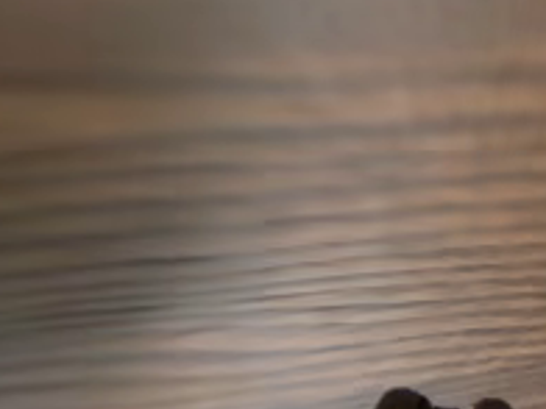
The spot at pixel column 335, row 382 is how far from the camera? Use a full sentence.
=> The spot at pixel column 335, row 382 has a depth from the camera of 18.5 centimeters.
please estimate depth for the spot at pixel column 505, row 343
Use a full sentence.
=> Looking through the camera, the spot at pixel column 505, row 343 is about 19.0 centimeters away.
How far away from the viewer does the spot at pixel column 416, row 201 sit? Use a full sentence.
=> The spot at pixel column 416, row 201 is at a depth of 17.0 centimeters.
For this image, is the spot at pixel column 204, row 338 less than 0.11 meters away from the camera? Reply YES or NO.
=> NO
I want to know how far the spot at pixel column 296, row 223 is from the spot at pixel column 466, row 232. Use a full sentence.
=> The straight-line distance between the spot at pixel column 296, row 223 and the spot at pixel column 466, row 232 is 3.4 centimeters.
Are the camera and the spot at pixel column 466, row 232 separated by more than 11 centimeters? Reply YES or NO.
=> YES
